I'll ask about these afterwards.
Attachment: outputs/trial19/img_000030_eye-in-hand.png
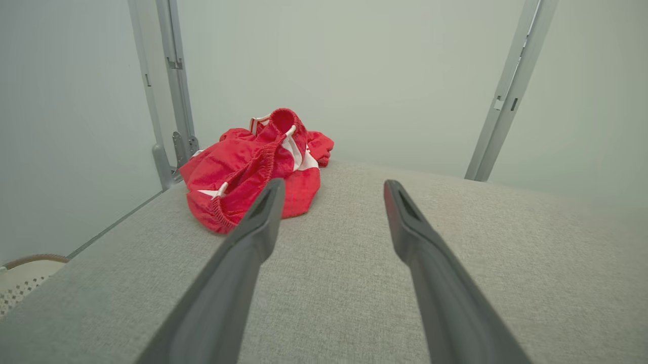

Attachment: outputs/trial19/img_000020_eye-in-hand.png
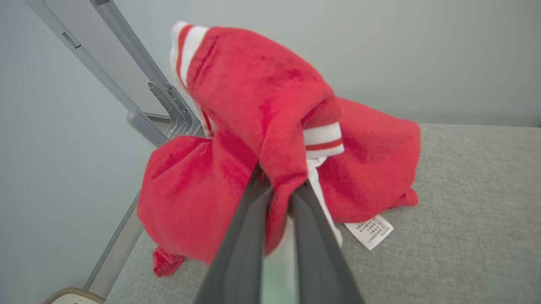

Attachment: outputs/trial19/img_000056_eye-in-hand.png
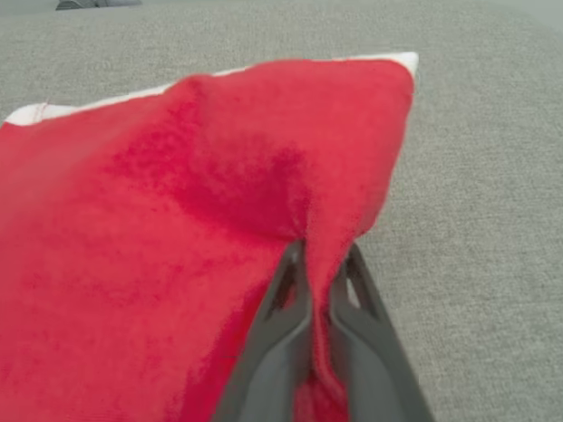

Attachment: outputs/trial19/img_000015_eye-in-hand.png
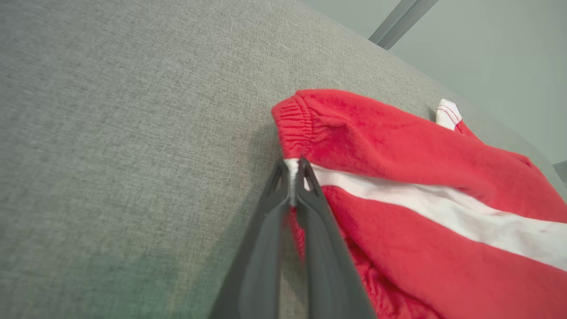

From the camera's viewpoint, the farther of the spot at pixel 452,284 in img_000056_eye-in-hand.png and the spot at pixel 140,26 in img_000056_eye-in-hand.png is the spot at pixel 140,26 in img_000056_eye-in-hand.png.
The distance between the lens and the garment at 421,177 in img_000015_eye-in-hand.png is 0.120 metres.
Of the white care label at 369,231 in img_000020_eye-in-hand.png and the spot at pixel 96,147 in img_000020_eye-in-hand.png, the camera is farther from the spot at pixel 96,147 in img_000020_eye-in-hand.png.
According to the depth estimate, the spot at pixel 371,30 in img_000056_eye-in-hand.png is 0.292 metres from the camera.
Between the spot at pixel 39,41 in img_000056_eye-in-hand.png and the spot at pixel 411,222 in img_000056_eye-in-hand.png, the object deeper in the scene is the spot at pixel 39,41 in img_000056_eye-in-hand.png.
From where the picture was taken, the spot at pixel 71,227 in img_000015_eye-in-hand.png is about 0.079 metres away.
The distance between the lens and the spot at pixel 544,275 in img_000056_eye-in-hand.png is 0.172 metres.
